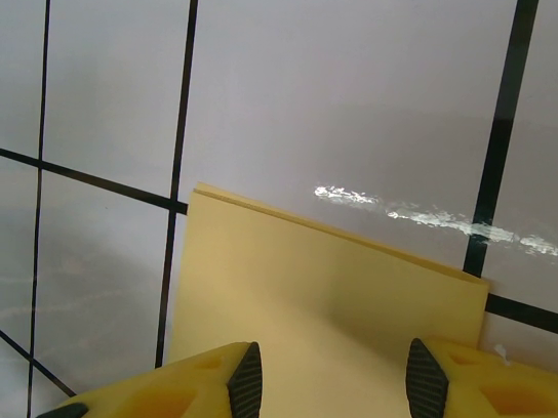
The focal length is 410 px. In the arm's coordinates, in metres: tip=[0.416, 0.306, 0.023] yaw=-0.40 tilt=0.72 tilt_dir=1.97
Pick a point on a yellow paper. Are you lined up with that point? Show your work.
Yellow paper: pixel (333, 304)
Going straight down, the gripper lands at: (356, 349)
Error right in the picture ≈ -0.007 m
Error up in the picture ≈ 0.011 m
Picture right, in the arm's axes = (cos(yaw), sin(yaw)) = (cos(-0.40), sin(-0.40)) = (0.921, -0.389)
Picture up, in the arm's axes = (-sin(yaw), cos(yaw)) = (0.389, 0.921)
Move = error right × picture right + error up × picture up = -0.007 × (0.921, -0.389) + 0.011 × (0.389, 0.921) = (-0.002, 0.013) m
New position = tip + move = (0.416, 0.306) + (-0.002, 0.013) = (0.414, 0.319) m
Length of the move = √((-0.002)² + 0.013²) = 0.013 m
Lined up (within 0.02 m)? 0.013 < 0.02, so yes
